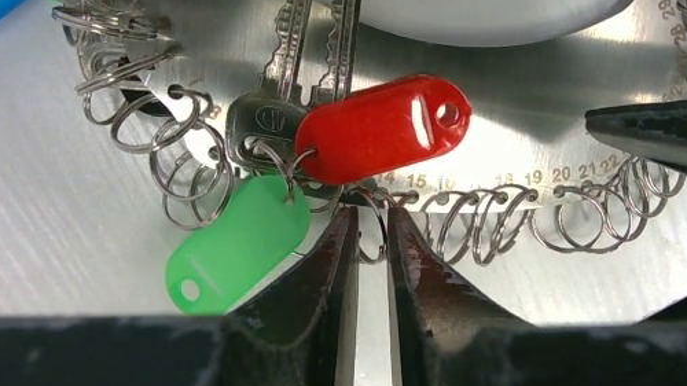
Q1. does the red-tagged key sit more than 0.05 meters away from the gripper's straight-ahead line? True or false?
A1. false

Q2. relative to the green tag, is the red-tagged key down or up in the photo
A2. up

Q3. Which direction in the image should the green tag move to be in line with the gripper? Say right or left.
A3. right

